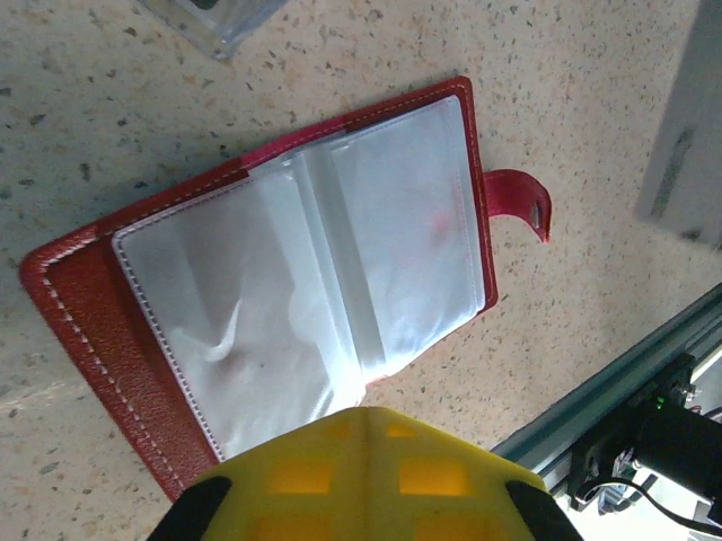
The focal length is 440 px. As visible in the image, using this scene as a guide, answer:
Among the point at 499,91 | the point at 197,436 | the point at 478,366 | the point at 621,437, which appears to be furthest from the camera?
the point at 621,437

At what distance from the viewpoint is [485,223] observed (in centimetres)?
19.1

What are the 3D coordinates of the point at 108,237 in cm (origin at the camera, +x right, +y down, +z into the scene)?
(-5.8, -0.7, 10.0)

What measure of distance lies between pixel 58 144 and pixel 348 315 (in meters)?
0.10

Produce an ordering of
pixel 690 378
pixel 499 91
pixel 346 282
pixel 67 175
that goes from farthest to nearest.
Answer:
pixel 690 378 → pixel 499 91 → pixel 346 282 → pixel 67 175

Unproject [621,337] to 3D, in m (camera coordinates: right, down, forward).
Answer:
(0.197, 0.051, 0.330)

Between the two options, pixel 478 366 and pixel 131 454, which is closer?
pixel 131 454

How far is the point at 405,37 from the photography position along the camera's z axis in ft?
0.50

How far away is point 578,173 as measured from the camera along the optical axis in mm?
236

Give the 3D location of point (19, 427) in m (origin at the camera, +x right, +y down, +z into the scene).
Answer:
(-0.090, 0.041, 0.114)

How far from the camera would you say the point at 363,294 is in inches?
6.21

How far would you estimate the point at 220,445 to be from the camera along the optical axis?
136 millimetres

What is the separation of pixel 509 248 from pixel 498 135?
0.06 metres

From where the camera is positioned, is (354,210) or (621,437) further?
(621,437)

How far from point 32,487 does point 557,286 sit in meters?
0.25

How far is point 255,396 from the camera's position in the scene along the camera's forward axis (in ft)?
0.46

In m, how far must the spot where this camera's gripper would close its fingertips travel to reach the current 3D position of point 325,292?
0.06

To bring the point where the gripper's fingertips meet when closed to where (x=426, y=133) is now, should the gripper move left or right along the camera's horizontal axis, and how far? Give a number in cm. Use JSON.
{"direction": "right", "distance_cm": 2.2}

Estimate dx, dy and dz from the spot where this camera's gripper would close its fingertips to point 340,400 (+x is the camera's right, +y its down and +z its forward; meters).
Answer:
(-0.009, 0.014, 0.070)

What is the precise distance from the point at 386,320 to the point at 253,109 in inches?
3.43

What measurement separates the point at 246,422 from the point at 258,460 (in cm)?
7.6

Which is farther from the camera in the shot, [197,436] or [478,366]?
[478,366]

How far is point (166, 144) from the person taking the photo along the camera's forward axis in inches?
4.60

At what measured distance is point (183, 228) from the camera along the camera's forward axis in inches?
4.44

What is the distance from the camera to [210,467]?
5.36 inches

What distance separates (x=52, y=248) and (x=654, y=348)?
44.4 centimetres

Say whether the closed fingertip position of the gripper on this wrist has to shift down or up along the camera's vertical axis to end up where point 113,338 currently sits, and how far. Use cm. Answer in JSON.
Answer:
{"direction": "up", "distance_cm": 1.8}
